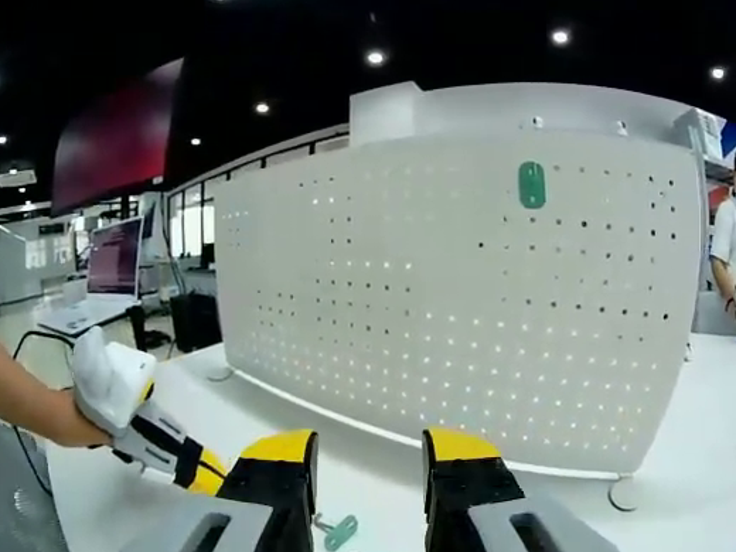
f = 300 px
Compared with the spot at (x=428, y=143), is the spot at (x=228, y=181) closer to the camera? No
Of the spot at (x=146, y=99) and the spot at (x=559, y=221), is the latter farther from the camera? No
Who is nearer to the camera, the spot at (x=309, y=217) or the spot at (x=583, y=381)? spot at (x=583, y=381)
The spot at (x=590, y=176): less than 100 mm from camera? No
